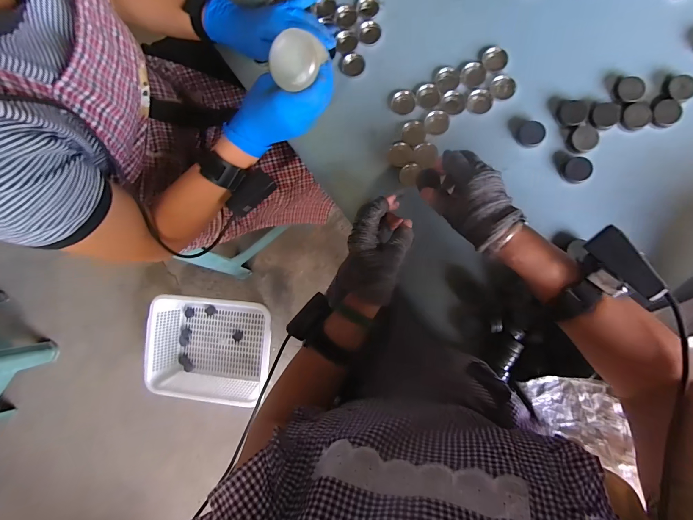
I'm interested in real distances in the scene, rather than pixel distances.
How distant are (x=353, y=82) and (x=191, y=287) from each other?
106.1 cm

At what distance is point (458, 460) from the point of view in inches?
10.20

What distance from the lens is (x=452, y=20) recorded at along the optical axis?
18.00 inches

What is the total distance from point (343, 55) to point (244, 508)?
544 mm

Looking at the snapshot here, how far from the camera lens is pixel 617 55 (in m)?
0.438

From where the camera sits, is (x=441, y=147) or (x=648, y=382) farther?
(x=441, y=147)

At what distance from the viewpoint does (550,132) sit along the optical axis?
43.4cm

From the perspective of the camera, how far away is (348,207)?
0.473 metres

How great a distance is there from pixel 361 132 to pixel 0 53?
1.236ft

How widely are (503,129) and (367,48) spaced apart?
0.751 feet

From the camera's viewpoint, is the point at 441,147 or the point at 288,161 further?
the point at 288,161

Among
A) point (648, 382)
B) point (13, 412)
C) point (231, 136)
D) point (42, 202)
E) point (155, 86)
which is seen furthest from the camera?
point (13, 412)

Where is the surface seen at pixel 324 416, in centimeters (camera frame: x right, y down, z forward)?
(-2.2, 15.7, 32.4)

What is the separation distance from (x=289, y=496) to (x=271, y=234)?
889 millimetres

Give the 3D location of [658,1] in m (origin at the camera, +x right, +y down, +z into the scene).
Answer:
(0.409, -0.340, 0.422)

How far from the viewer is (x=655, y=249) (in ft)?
1.347

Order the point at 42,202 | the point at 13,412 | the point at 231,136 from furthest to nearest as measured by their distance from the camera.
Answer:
1. the point at 13,412
2. the point at 231,136
3. the point at 42,202

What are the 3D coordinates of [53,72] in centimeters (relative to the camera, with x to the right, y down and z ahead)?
(-29.3, -18.8, 32.2)

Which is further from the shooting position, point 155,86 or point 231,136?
point 155,86

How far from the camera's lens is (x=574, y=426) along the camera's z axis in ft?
1.233

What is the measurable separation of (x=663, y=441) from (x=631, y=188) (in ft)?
1.018

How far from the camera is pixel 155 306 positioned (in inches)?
43.58

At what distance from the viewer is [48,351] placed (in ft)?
4.161
